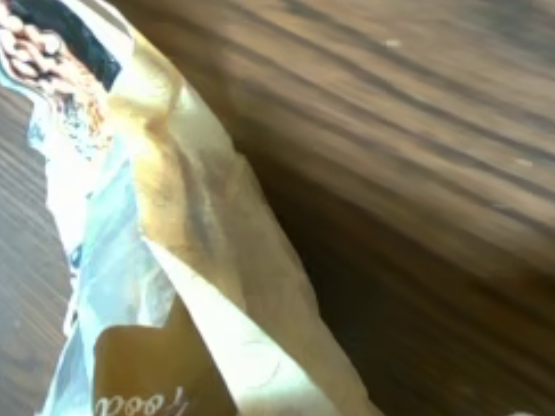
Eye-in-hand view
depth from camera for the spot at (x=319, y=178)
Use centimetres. Roughly 12 cm.
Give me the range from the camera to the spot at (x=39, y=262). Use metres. Roughly 0.22 m.
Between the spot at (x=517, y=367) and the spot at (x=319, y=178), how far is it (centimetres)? Roughly 4 cm.
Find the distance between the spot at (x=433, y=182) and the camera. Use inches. Roughly 4 in.
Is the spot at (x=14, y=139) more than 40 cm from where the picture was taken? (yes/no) No.
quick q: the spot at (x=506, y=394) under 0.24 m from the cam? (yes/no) Yes.
